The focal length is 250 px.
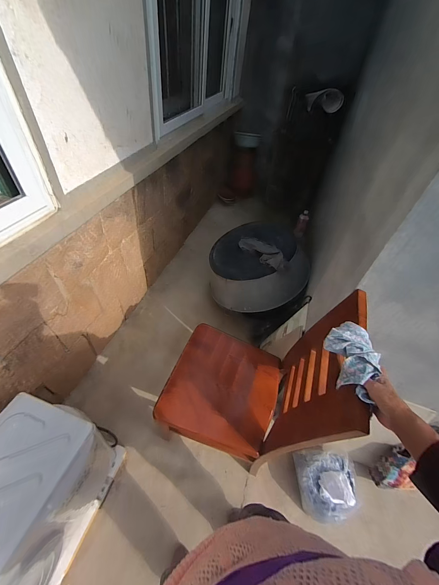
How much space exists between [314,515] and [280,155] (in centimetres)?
254.2

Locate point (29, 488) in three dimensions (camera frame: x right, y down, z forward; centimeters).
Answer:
(-47.6, 49.2, 62.3)

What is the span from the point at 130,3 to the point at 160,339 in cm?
149.4

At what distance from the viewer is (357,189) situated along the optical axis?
1.01 meters

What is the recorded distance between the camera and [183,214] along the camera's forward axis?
6.623 feet

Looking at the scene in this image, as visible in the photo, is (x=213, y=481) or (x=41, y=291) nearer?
(x=41, y=291)

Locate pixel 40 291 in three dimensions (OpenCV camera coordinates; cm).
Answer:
(-65.9, -0.2, 91.5)

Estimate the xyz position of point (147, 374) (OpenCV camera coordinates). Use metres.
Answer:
(-0.415, 0.471, 1.433)

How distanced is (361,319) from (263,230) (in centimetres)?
97.4

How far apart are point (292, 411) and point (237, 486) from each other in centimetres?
66.3

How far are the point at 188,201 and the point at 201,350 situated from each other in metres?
1.39

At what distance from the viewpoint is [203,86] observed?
65.86 inches

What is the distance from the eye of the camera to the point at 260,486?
44.94 inches

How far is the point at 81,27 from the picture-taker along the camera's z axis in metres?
0.77

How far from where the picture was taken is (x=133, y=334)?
1.57 metres

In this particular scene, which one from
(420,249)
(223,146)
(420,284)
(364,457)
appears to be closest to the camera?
(420,249)

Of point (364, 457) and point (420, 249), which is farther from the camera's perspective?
point (364, 457)

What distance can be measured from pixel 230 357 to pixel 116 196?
0.88 meters

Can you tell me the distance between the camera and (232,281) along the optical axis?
4.746 feet

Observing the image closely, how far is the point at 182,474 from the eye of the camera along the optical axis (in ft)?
3.63

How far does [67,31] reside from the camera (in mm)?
734

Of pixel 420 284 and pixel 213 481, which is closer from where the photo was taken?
pixel 420 284

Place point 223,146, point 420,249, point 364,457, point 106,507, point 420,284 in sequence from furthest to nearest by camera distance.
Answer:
1. point 223,146
2. point 364,457
3. point 106,507
4. point 420,284
5. point 420,249
